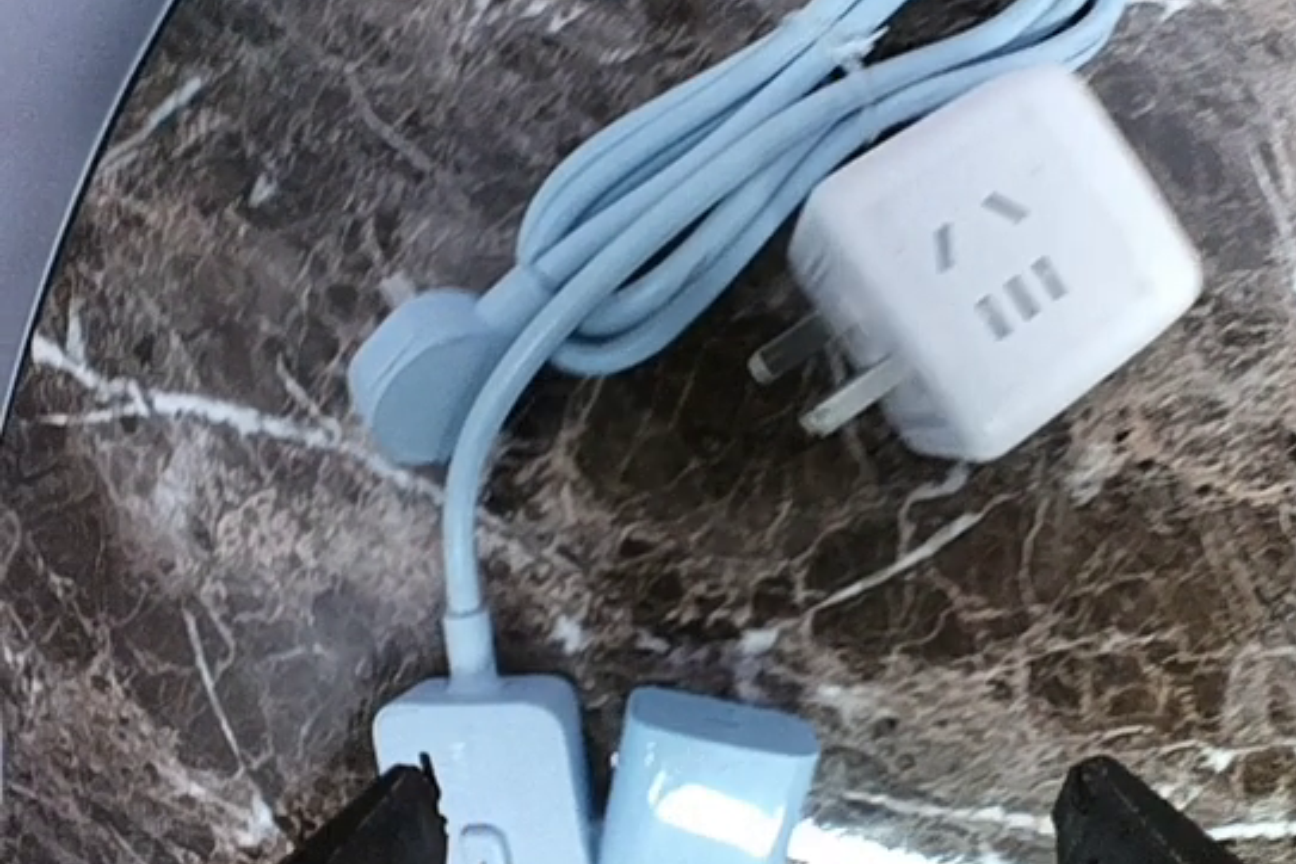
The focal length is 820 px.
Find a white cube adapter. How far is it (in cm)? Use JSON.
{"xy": [991, 285], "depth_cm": 13.2}
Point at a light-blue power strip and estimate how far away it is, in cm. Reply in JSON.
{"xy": [490, 810], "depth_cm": 15.2}
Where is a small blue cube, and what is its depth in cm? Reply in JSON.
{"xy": [707, 798], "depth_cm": 15.5}
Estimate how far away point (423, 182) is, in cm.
18.7
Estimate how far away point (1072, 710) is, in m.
0.185
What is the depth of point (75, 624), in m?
0.177
